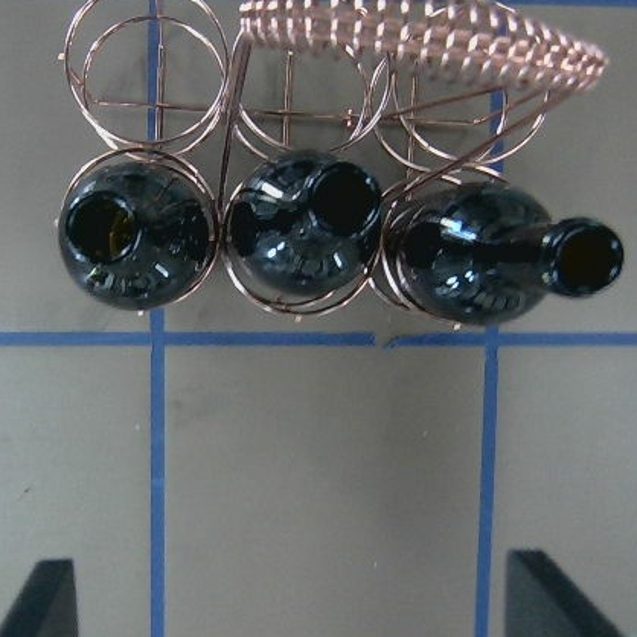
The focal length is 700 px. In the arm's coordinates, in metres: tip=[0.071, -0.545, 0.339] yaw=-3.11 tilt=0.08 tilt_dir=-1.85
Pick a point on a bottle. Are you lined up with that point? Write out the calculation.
Bottle: pixel (476, 252)
Where the gripper would land: (241, 381)
Offset right in the image ≈ 0.102 m
Offset up in the image ≈ 0.080 m
Image right, in the arm's axes = (cos(yaw), sin(yaw)) = (cos(-3.11), sin(-3.11)) = (-1.000, -0.032)
Image up, in the arm's axes = (-sin(yaw), cos(yaw)) = (0.032, -1.000)
Move = offset right * image right + offset up * image up = 0.102 * (-1.000, -0.032) + 0.080 * (0.032, -1.000) = (-0.099, -0.083) m
Target = tip + move = (0.071, -0.545) + (-0.099, -0.083) = (-0.028, -0.628) m
Length of the move = sqrt((-0.099)^2 + (-0.083)^2) = 0.129 m
Lined up (within 0.02 m)? 0.129 >= 0.02, so no
